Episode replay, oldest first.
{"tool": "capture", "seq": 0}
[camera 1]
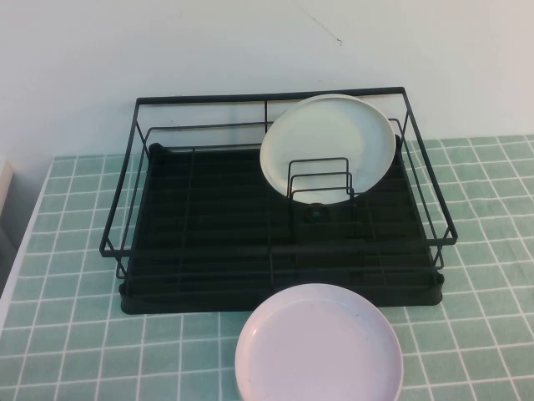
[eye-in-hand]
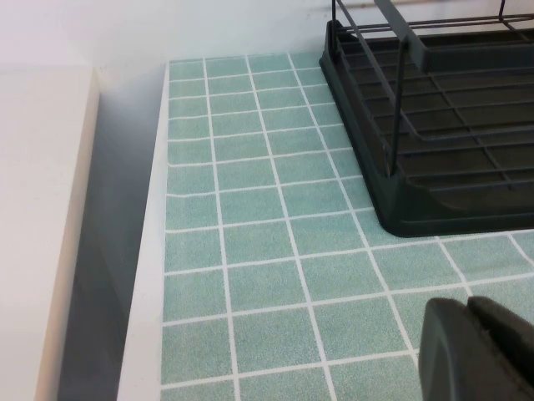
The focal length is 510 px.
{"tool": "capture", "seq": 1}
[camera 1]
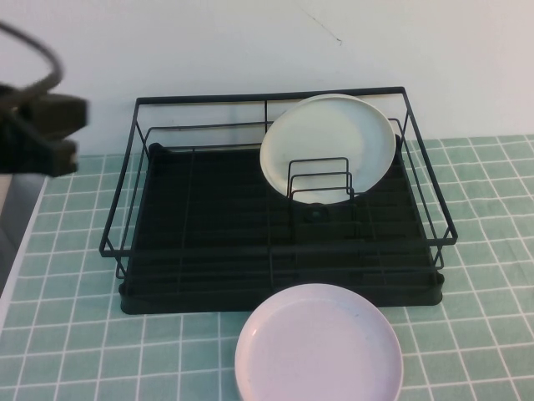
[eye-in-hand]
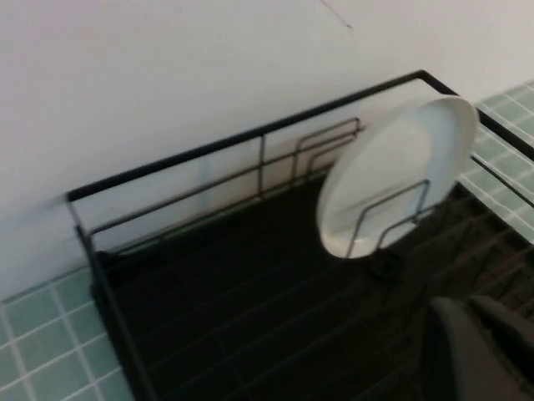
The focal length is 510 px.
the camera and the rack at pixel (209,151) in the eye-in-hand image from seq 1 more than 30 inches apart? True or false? False
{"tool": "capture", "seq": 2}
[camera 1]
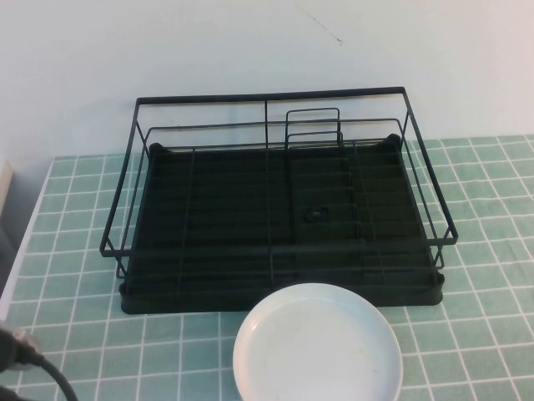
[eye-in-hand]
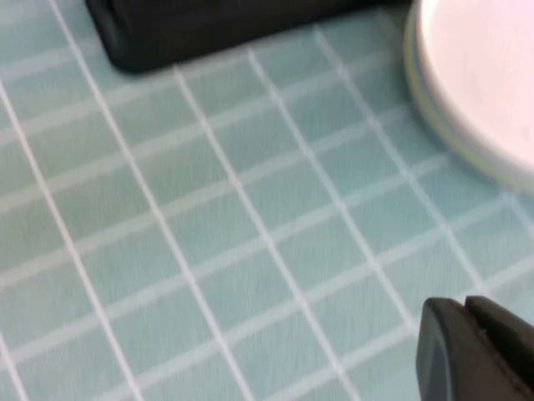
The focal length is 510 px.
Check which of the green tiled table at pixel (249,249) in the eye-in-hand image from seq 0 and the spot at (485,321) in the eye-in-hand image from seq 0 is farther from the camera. The green tiled table at pixel (249,249) in the eye-in-hand image from seq 0
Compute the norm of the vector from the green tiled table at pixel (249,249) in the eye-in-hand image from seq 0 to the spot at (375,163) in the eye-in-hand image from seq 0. About 4.5 inches
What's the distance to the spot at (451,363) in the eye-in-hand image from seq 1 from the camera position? About 3.6 inches
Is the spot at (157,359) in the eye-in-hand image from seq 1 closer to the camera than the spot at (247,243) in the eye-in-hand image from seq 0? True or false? False
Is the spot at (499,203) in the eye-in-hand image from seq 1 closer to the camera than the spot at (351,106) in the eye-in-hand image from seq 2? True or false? False
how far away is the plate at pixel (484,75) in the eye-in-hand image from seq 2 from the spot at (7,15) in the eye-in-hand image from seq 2 About 12.2 inches
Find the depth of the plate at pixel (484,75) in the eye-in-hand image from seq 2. About 12.8 inches
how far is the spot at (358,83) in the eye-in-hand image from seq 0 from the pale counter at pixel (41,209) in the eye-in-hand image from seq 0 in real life About 11.8 inches
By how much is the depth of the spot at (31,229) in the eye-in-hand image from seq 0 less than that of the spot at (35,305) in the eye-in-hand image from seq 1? 5.1 inches
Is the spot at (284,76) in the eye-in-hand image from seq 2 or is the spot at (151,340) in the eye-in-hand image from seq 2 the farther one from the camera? The spot at (284,76) in the eye-in-hand image from seq 2
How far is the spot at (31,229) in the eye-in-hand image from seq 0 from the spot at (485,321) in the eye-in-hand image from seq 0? About 14.2 inches
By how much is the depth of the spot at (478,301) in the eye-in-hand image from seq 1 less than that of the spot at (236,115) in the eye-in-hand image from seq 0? 15.2 inches
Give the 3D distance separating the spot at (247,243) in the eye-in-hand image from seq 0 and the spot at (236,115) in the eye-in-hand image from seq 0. About 7.3 inches
